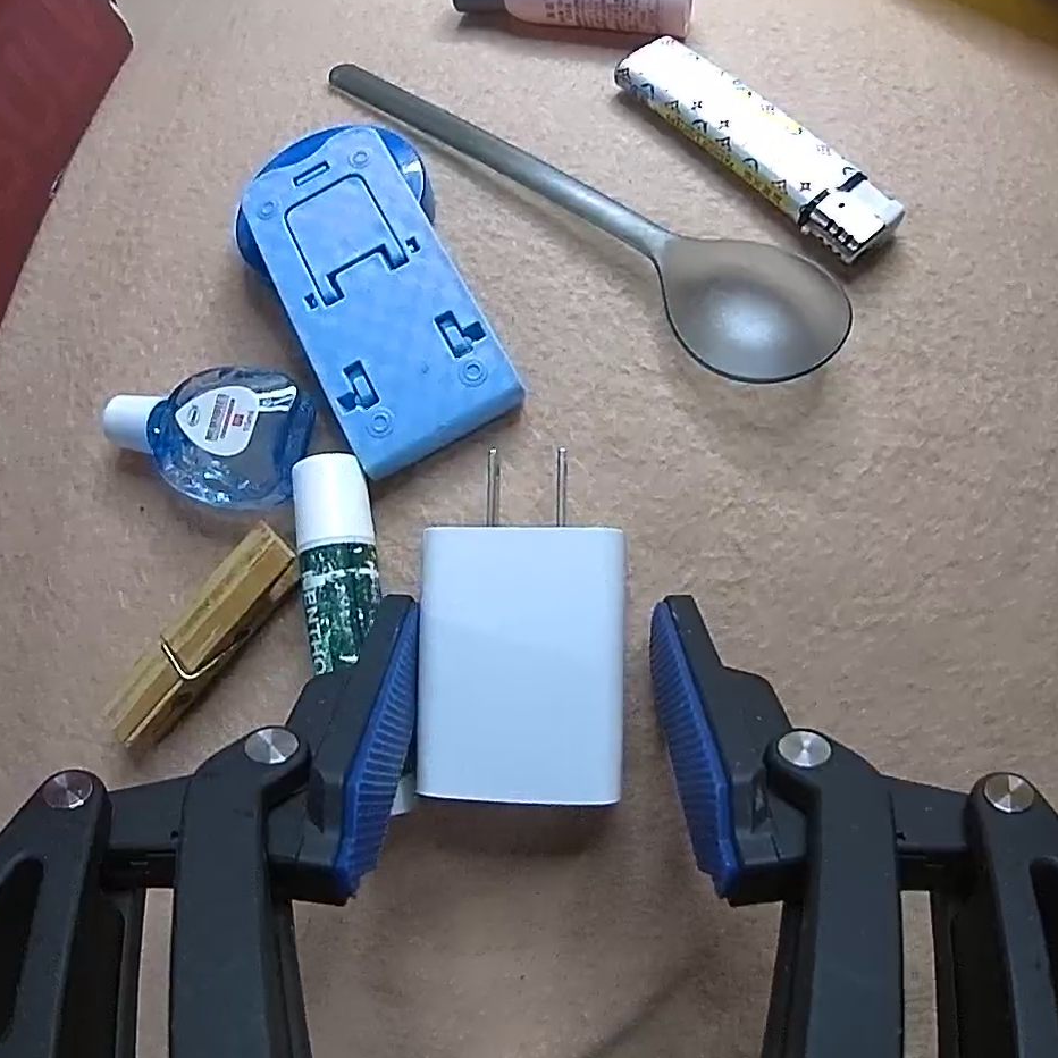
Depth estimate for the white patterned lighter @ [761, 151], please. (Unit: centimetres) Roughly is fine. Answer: 15cm
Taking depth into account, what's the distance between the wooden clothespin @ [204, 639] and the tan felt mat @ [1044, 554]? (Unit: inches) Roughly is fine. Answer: 7in
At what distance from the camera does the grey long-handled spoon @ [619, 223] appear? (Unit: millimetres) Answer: 150mm
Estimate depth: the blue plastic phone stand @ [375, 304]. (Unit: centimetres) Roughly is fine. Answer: 14cm
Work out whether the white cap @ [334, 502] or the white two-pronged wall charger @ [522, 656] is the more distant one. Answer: the white cap
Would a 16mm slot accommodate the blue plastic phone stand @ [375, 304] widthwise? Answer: no
